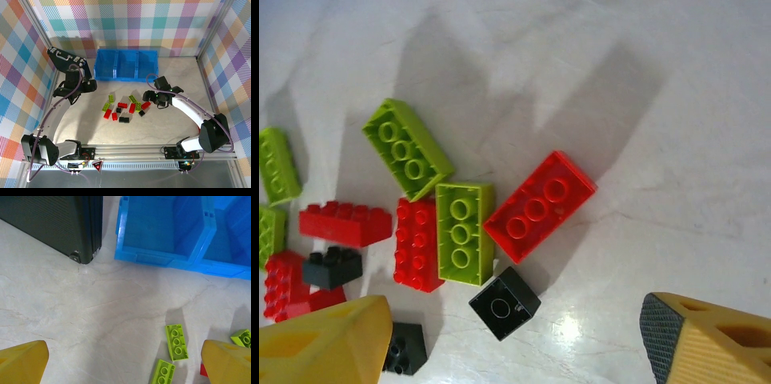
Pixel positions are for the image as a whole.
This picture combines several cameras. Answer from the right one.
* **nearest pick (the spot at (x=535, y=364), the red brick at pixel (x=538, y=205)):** The red brick at pixel (x=538, y=205).
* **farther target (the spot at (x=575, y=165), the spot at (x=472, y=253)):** The spot at (x=472, y=253).
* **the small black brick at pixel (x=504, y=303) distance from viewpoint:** 19cm.
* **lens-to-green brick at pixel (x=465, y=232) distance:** 21cm.
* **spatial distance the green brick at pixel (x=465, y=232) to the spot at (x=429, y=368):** 13cm.
